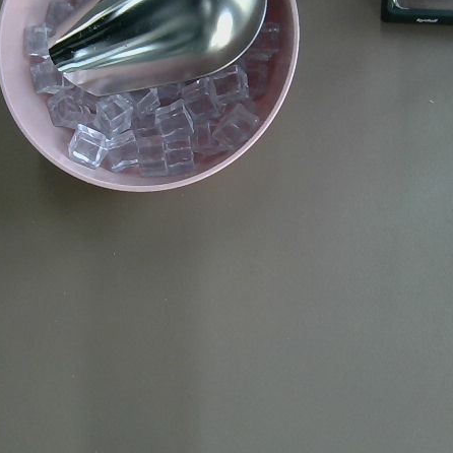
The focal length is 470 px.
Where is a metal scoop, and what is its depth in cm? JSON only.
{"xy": [166, 23], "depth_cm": 31.3}
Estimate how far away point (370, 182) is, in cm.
39.1
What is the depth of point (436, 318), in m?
0.38
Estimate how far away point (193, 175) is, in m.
0.32
